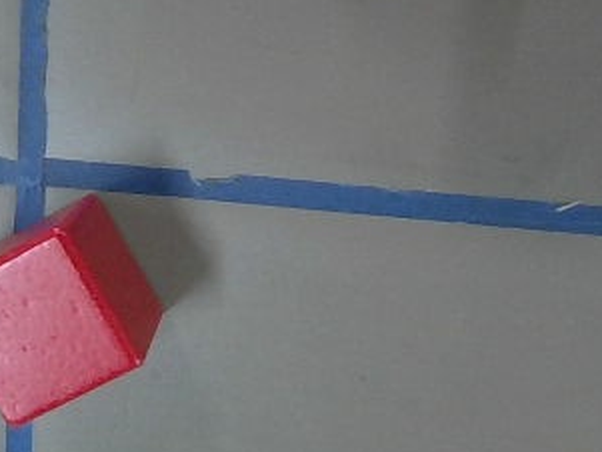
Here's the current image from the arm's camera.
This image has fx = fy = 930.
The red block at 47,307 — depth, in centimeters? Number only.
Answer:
27.5
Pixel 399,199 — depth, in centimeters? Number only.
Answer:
31.5
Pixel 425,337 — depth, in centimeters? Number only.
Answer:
32.6
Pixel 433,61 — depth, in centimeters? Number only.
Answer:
30.4
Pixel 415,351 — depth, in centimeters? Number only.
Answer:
32.8
